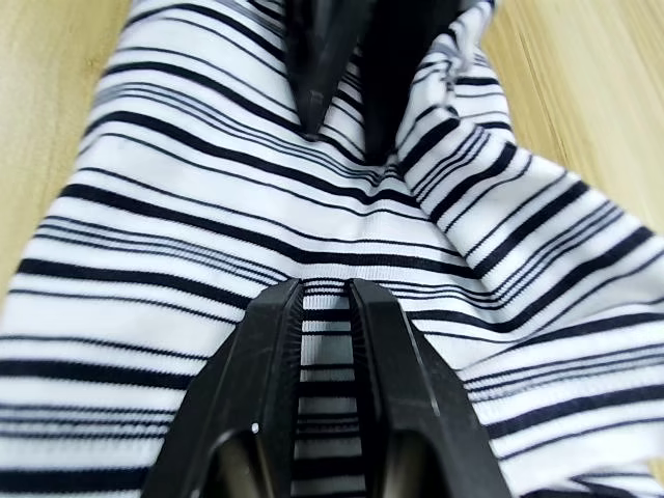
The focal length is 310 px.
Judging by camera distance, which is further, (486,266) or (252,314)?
(486,266)

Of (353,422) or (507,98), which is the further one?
(507,98)

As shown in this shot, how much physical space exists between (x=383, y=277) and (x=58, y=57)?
0.129m

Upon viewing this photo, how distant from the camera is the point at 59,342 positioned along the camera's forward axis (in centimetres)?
7.2

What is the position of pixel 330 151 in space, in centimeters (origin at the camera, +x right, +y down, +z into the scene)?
(0.0, -4.3, 11.6)

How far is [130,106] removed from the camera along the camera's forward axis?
9.5 cm

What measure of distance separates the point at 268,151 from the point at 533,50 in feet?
0.593

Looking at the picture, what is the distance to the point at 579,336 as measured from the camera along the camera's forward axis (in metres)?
0.099

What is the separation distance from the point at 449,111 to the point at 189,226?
3.73 inches

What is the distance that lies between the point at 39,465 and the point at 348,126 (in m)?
0.129

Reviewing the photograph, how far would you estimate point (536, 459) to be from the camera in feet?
0.258

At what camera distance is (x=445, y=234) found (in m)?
0.114

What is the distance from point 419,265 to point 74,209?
103mm

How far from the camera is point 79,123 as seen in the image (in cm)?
9.5

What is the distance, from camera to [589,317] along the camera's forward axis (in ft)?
0.333

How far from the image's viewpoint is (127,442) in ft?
0.224

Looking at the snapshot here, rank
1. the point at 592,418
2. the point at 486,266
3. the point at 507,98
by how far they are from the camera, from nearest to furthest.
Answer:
the point at 592,418
the point at 486,266
the point at 507,98

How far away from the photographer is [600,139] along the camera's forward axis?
17.4 cm

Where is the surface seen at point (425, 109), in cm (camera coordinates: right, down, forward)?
(3.3, -5.5, 11.0)

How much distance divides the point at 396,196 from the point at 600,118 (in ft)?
0.511

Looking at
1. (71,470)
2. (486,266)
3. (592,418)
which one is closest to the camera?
(71,470)

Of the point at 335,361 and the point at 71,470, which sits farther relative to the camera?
the point at 335,361

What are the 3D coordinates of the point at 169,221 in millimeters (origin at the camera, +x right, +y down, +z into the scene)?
(-46, -13, 91)
